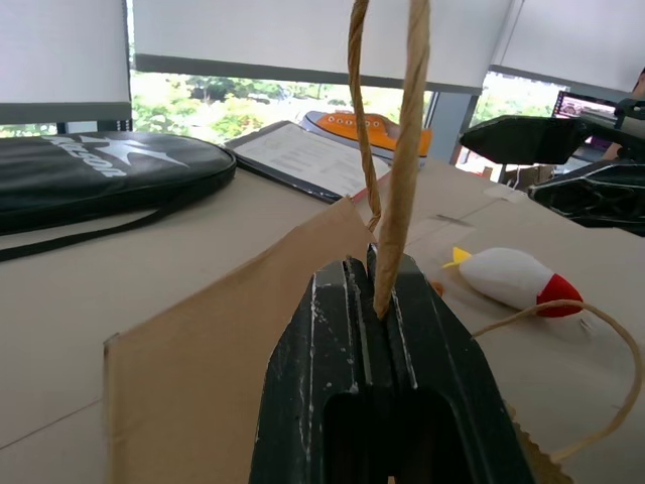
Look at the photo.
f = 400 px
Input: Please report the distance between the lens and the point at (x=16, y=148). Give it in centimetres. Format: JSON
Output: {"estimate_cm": 46.5}
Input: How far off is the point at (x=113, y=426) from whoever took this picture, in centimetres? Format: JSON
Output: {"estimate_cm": 21.3}
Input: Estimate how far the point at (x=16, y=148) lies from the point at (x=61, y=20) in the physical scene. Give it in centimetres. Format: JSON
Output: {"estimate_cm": 24.6}
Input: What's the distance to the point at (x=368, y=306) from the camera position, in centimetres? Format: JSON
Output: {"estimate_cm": 7.0}
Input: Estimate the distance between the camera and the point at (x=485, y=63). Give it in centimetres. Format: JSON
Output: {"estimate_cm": 152.3}
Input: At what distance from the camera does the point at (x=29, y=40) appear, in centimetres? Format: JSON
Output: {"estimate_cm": 56.7}
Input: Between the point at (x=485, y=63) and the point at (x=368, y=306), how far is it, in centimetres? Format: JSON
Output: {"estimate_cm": 172.6}
